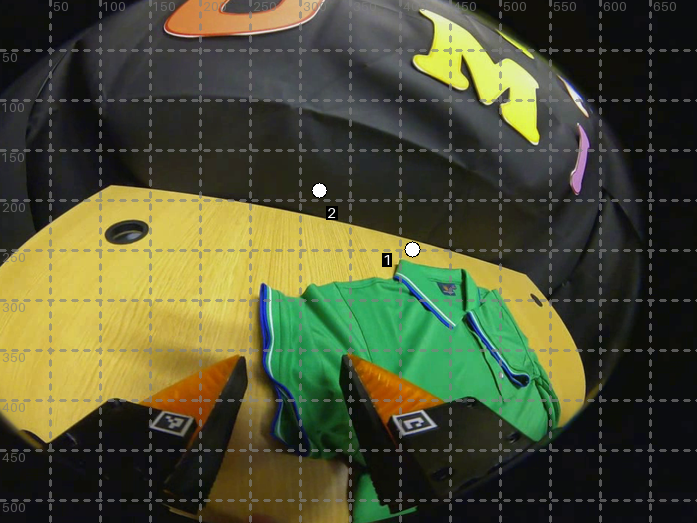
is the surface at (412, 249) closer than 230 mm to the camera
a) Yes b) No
b
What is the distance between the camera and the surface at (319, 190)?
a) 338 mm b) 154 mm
a
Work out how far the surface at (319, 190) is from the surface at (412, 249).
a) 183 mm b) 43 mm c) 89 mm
a
